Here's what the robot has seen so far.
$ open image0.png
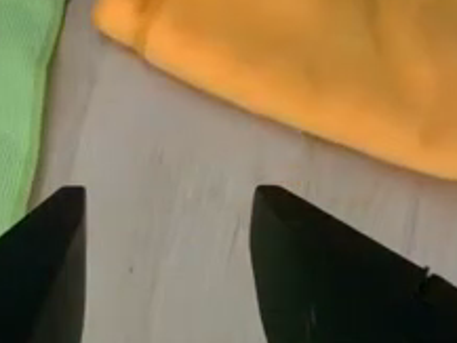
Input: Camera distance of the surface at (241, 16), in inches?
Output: 11.2
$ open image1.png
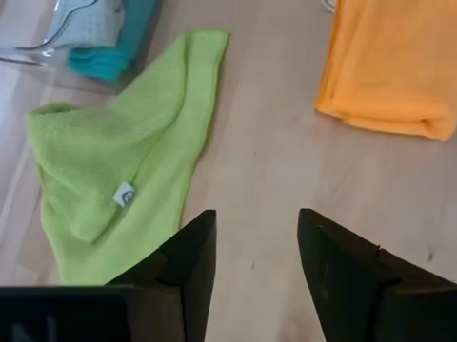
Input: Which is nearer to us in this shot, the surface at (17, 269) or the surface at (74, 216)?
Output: surface at (74, 216)
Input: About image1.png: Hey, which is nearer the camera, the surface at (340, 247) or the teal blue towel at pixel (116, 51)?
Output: surface at (340, 247)
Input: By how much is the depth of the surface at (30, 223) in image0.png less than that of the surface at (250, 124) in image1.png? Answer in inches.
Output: 7.7
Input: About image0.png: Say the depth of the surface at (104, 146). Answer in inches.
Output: 11.6
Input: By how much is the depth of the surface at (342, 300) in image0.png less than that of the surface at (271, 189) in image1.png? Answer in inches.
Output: 7.5
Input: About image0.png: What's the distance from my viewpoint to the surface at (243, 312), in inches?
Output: 11.0
